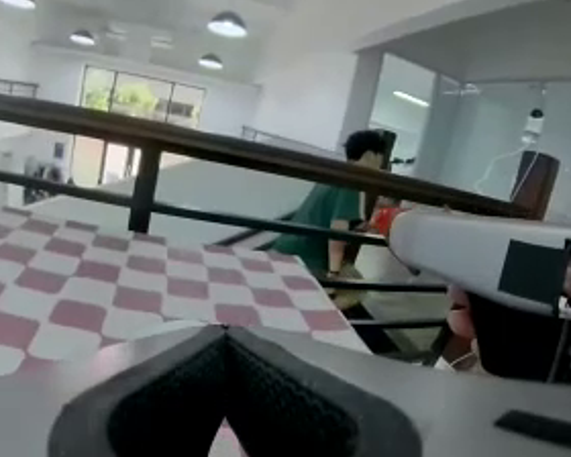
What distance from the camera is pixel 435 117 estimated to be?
395.6 cm

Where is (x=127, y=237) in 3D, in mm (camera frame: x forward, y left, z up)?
(680, 376, -31)

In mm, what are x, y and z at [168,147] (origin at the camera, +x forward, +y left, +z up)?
(736, 301, 207)

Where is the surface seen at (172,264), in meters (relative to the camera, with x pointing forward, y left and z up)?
(0.644, 0.243, -0.083)

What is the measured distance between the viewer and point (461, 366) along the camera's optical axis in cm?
155.0

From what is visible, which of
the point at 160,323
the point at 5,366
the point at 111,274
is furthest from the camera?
the point at 111,274

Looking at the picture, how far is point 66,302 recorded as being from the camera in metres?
0.41

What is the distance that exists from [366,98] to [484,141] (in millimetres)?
1653

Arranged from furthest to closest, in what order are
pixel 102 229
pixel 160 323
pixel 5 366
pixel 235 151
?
1. pixel 235 151
2. pixel 102 229
3. pixel 160 323
4. pixel 5 366

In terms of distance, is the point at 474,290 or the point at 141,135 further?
the point at 141,135

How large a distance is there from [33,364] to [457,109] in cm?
492.8

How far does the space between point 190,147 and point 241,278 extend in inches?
14.18

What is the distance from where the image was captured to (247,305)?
597 mm

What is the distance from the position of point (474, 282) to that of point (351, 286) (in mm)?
1020

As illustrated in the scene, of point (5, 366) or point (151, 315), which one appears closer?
point (5, 366)

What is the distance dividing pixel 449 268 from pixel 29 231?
2.457 ft

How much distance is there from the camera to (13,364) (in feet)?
0.91

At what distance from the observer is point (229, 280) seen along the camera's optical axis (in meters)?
0.66

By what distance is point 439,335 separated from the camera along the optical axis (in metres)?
1.44

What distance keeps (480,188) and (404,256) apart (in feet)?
14.04

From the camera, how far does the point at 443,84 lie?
149.73 inches

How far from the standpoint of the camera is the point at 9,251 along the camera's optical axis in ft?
1.48
